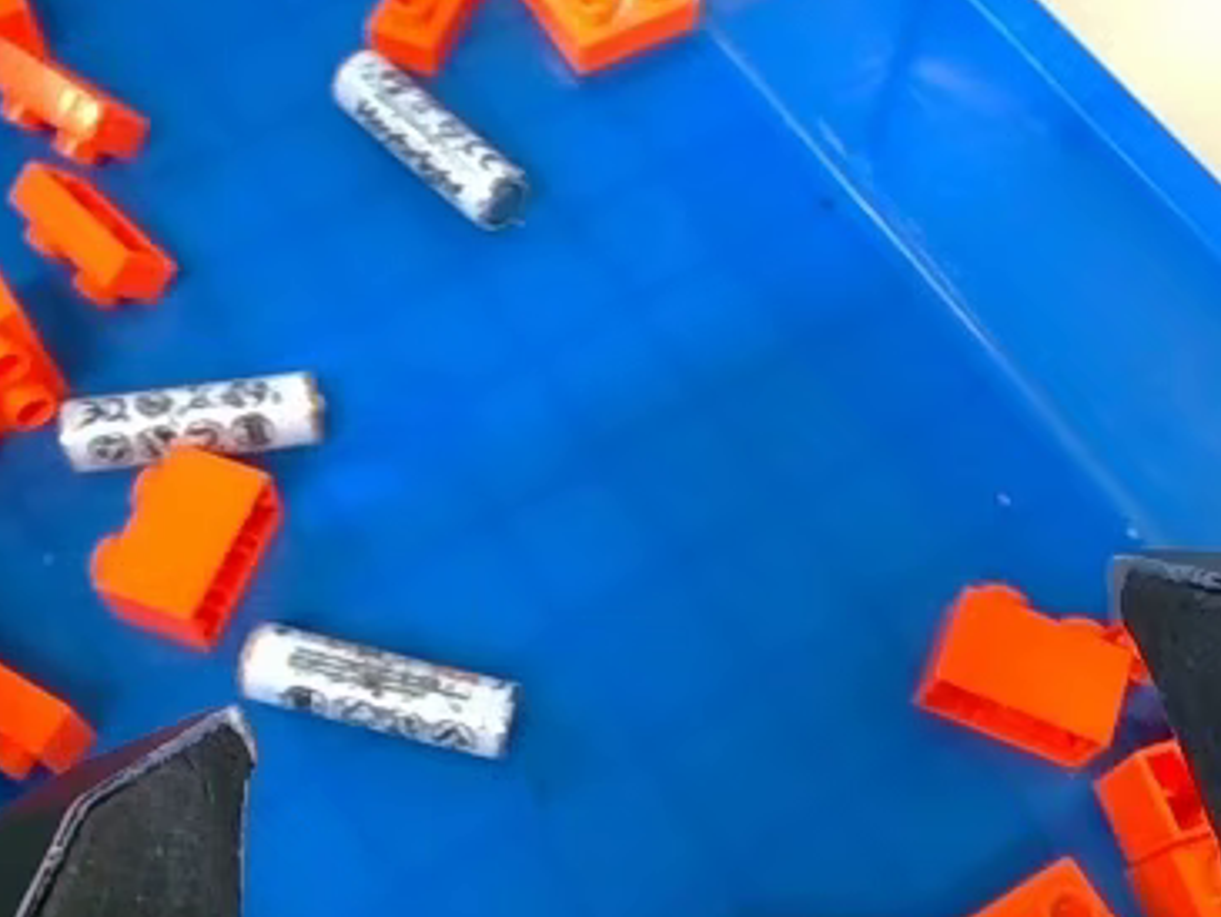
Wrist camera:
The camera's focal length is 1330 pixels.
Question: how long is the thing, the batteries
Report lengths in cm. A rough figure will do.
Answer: 5 centimeters

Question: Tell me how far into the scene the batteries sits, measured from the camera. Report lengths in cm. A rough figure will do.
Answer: 21 centimeters

